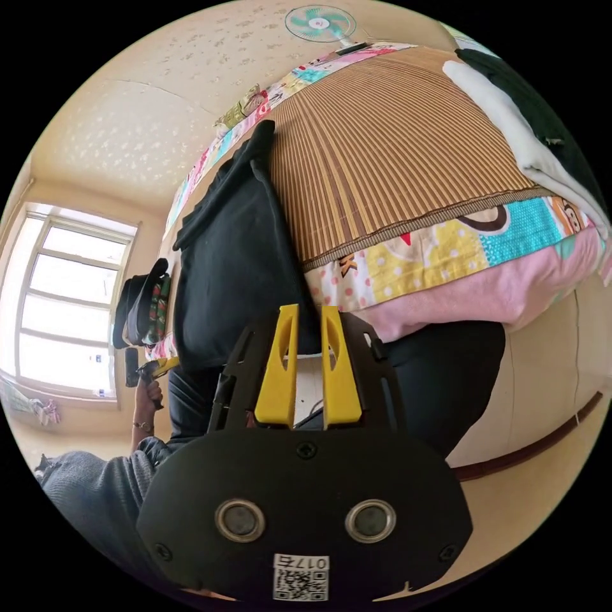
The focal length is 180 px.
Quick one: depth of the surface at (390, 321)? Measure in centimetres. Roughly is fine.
~19 cm
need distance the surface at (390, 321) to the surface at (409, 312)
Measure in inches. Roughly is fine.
~1 in
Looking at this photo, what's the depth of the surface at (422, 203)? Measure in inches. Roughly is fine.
~6 in
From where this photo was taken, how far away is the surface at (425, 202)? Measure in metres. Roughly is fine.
~0.15 m
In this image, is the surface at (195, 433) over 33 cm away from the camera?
yes
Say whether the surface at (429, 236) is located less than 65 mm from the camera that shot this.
no
